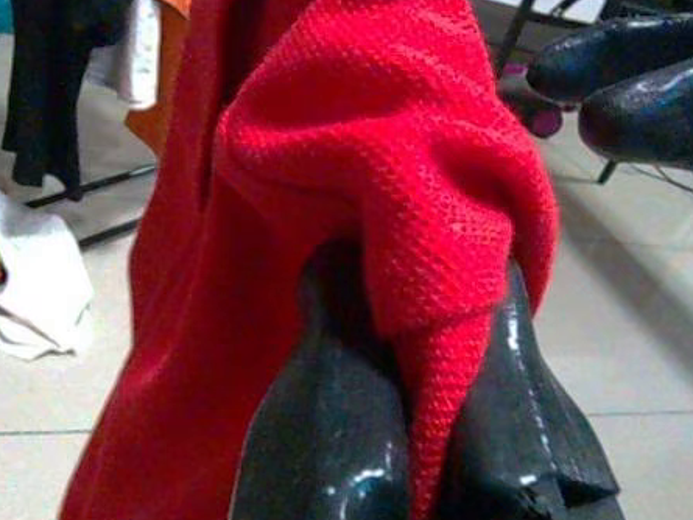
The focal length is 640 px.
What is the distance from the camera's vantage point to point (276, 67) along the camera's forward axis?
3.32 inches

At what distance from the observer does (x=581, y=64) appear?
0.657 feet

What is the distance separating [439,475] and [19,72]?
99.8 cm

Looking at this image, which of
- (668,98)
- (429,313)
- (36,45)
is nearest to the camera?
(429,313)

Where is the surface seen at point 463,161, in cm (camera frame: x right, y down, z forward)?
(1.3, -1.1, 6.9)

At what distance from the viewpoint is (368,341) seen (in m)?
0.065

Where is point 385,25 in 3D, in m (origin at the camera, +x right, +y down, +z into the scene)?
(0.005, -0.030, 0.080)

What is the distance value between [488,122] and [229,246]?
5.0 centimetres

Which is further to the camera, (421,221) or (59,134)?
(59,134)

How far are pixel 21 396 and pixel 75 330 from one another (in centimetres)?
12.4

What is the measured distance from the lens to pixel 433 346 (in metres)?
0.063

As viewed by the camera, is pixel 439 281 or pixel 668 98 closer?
pixel 439 281

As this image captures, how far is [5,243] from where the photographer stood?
101.6 cm

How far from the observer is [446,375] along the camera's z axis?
6.2cm

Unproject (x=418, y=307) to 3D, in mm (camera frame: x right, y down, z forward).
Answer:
(7, 5, 63)

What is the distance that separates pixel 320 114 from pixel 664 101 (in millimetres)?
94

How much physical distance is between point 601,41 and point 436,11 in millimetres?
140

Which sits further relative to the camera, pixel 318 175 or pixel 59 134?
pixel 59 134

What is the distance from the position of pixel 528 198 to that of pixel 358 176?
2.0 centimetres

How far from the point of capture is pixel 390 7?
82mm

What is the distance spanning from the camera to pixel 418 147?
0.227ft

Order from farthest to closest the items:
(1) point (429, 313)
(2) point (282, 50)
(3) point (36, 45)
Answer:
(3) point (36, 45) → (2) point (282, 50) → (1) point (429, 313)

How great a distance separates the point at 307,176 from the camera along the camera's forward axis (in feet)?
0.252
